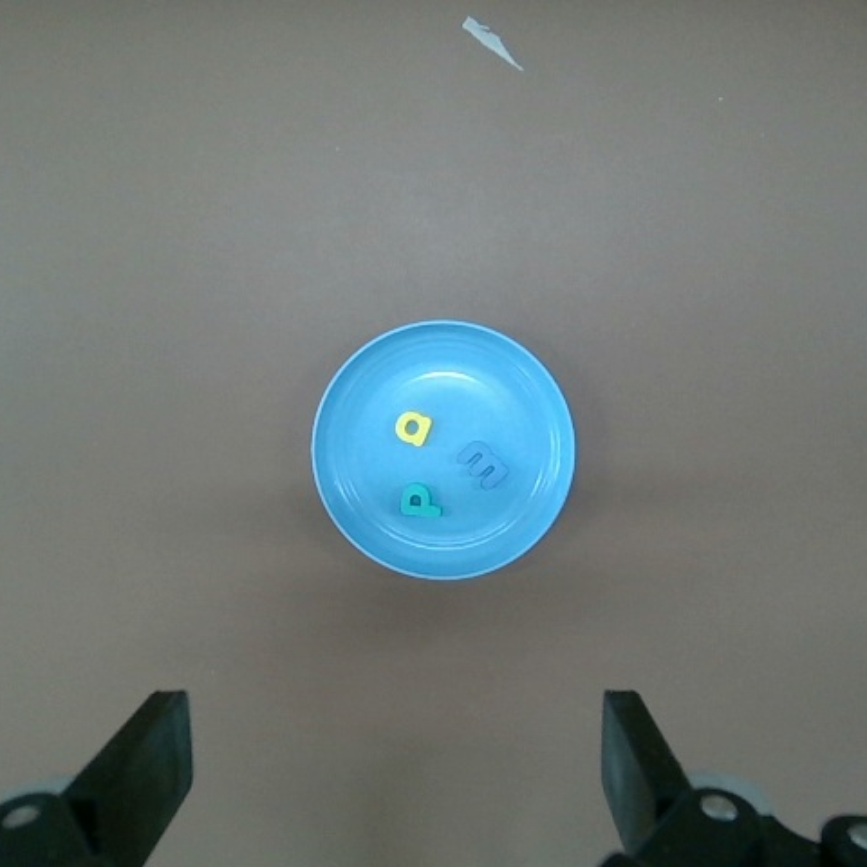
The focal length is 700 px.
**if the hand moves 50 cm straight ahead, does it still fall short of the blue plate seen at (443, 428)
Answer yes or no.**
no

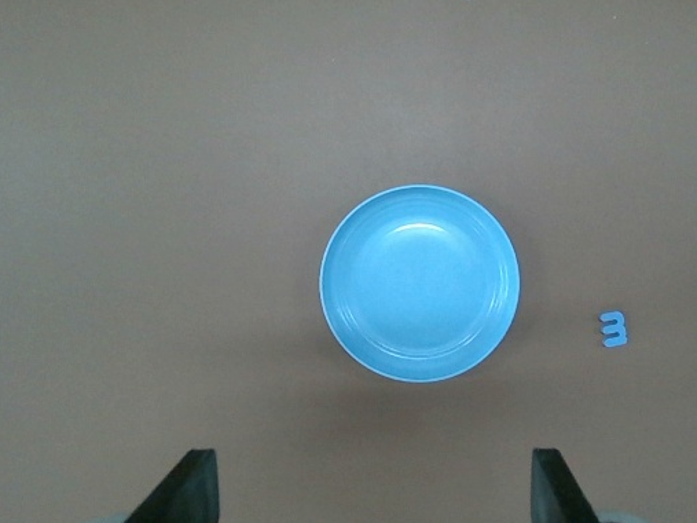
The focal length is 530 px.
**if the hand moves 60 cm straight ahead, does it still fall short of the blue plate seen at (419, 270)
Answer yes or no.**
no

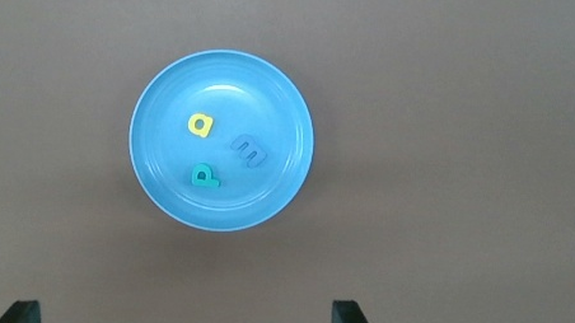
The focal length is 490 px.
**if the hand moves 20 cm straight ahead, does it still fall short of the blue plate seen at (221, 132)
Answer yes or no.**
yes

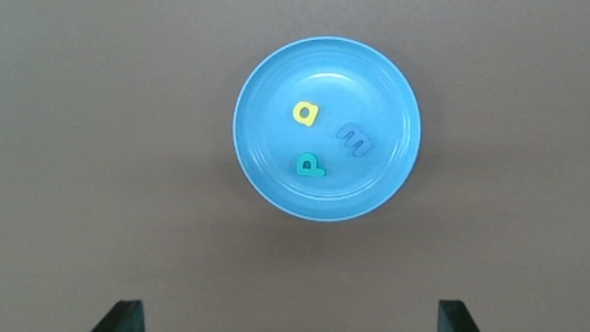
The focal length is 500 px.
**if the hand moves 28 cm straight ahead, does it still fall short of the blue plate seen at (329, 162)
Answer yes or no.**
yes

